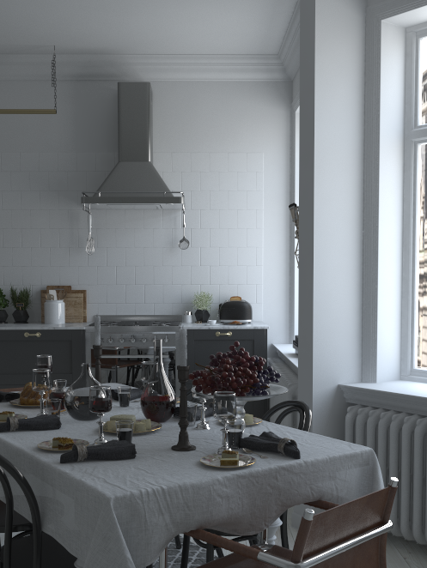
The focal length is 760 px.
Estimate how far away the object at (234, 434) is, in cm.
272.0
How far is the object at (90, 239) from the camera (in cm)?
668.9
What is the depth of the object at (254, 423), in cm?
318.5
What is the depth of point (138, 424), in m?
3.044
